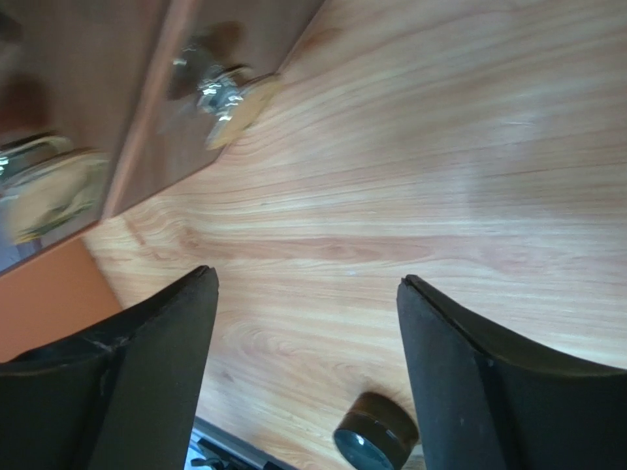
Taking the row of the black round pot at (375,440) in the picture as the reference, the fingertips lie above it.
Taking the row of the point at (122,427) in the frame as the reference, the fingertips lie above it.
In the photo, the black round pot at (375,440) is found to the right of the gripper.
